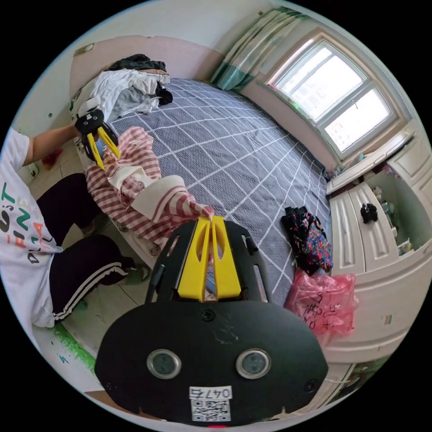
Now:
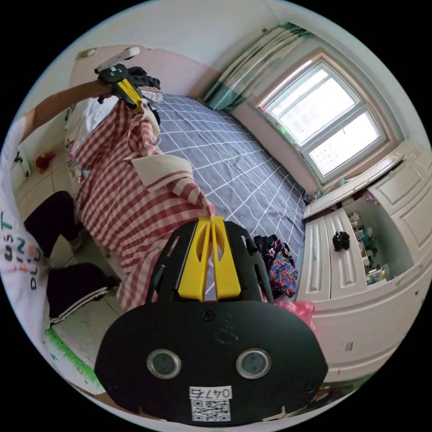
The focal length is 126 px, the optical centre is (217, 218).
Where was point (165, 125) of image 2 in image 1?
[178, 101]
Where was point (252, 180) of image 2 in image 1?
[274, 153]
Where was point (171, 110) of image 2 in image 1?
[181, 90]
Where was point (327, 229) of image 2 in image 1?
[353, 203]
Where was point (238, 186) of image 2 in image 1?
[262, 157]
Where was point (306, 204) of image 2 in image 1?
[327, 180]
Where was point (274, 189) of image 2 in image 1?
[295, 163]
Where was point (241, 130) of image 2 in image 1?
[253, 108]
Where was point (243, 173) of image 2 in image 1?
[263, 145]
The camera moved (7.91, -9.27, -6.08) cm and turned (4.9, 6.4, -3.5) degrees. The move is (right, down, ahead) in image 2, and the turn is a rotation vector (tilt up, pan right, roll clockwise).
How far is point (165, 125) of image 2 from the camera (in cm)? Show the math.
Same point in image 1: (178, 101)
Lens distortion: too large to triangulate
Depth ≈ 70.7 cm
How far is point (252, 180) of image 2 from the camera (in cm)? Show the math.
Same point in image 1: (274, 153)
Lens distortion: too large to triangulate
Depth ≈ 100.9 cm
